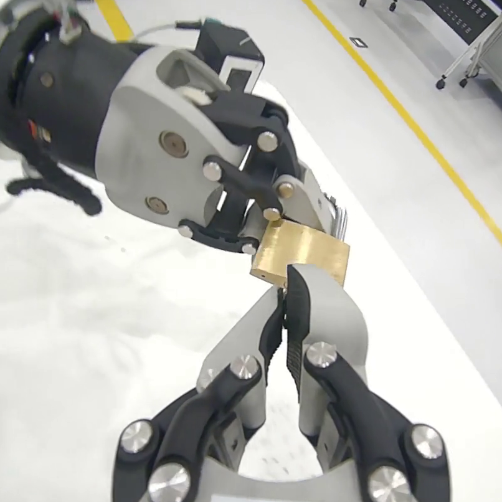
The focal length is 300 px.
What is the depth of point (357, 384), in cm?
7.9
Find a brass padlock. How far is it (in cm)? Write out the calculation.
Position in the image: (303, 253)
Opposite edges: (259, 246), (345, 272)
Apparent span = √((345 - 259)² + (272 - 246)²) = 90 px
Actual span ≈ 4.5 cm
Distance = focal length × actual span / apparent span = 300 × 4.5 / 90 = 15.0 cm
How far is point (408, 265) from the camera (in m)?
1.41
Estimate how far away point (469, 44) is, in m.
2.00
